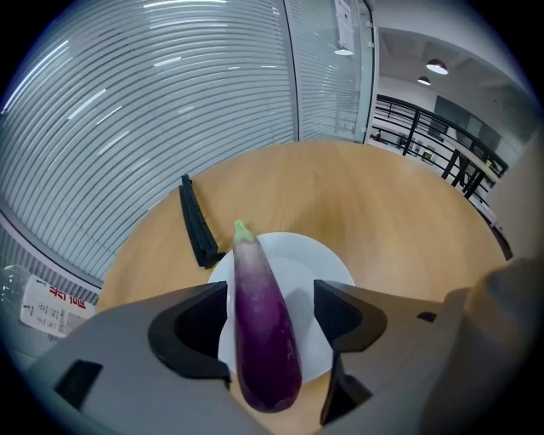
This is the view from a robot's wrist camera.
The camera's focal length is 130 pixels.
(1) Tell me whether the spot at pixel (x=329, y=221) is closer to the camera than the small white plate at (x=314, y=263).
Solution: Nope
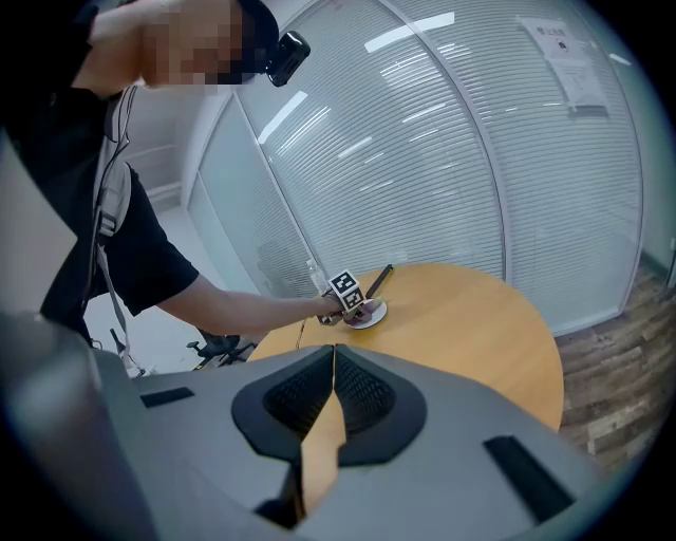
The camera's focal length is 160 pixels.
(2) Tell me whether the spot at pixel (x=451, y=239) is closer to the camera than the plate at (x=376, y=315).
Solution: Nope
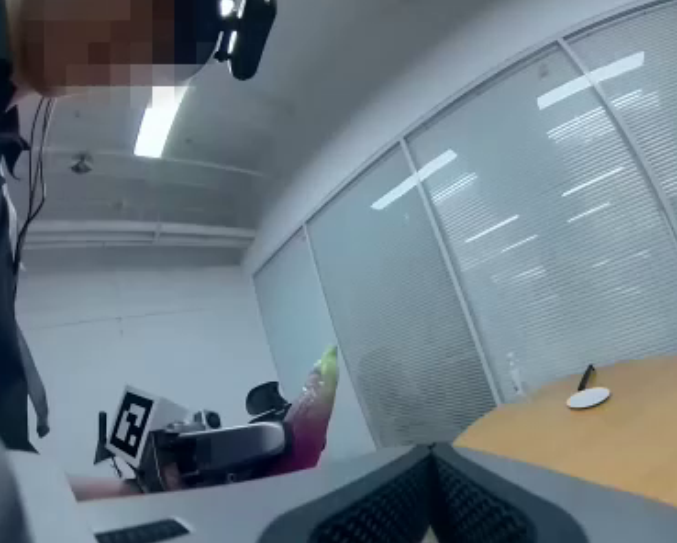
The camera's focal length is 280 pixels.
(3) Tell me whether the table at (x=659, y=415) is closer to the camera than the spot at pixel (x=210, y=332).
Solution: Yep
